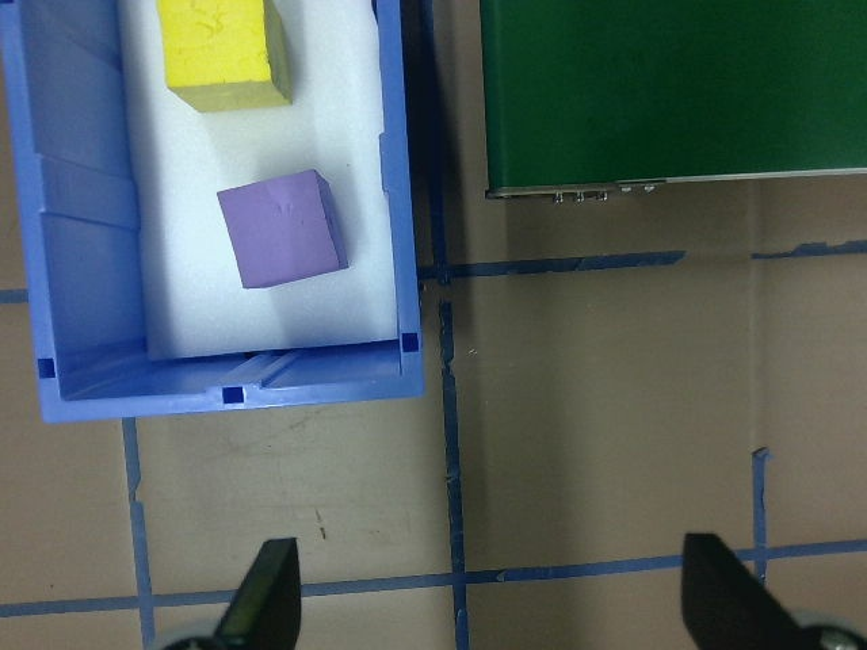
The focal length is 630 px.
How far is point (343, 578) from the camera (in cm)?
48.1
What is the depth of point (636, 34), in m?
0.40
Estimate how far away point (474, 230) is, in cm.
46.2
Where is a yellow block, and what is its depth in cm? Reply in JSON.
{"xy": [224, 46], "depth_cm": 36.4}
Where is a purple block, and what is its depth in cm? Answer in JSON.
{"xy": [281, 222], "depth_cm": 37.3}
